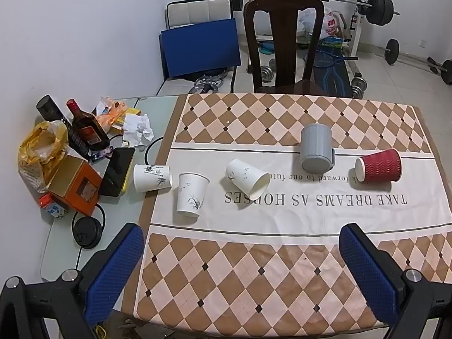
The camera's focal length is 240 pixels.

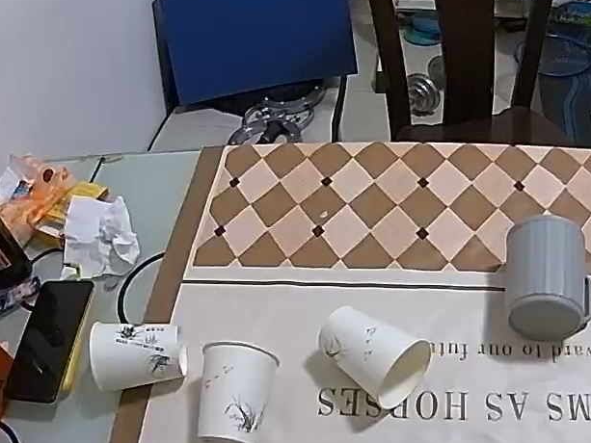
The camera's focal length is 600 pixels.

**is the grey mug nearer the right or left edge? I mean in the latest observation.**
right

